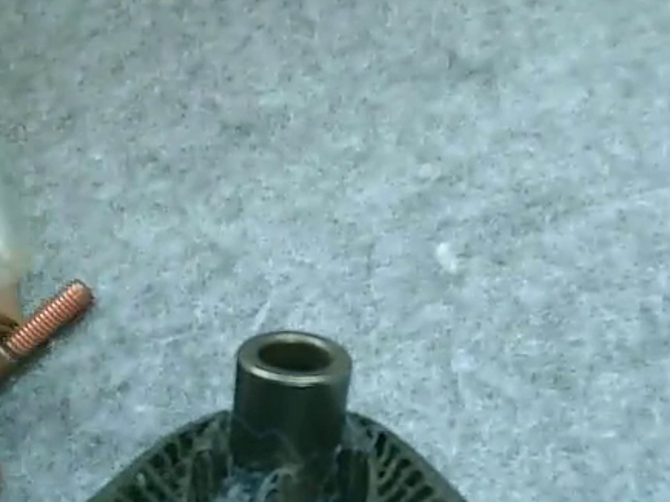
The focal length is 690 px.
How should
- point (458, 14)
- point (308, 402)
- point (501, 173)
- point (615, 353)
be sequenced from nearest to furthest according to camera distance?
point (308, 402), point (615, 353), point (501, 173), point (458, 14)

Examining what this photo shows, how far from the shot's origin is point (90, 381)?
0.661 ft

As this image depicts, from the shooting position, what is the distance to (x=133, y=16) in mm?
258

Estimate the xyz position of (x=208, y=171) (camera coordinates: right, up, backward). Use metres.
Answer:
(-0.040, 0.025, -0.223)

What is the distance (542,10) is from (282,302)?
120mm

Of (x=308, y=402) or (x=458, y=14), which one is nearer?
(x=308, y=402)

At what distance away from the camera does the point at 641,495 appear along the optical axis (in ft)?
0.525

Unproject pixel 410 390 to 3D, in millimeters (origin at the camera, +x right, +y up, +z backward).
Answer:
(20, -37, -181)

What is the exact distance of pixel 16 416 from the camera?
0.202 metres

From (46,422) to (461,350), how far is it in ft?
0.398

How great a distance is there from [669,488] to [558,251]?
6.4 cm

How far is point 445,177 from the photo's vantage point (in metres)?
0.204

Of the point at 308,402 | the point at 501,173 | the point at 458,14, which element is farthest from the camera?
the point at 458,14

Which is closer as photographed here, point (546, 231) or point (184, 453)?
point (184, 453)

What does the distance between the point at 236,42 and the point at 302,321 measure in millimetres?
105

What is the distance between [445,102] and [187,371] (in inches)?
4.38

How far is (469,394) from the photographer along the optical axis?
177mm

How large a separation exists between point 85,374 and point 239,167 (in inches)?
3.11

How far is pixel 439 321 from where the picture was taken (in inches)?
7.35

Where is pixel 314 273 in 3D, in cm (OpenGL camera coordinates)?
(-0.6, -0.6, -20.0)

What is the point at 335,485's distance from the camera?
11.4 cm

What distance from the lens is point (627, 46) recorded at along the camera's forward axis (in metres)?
0.209
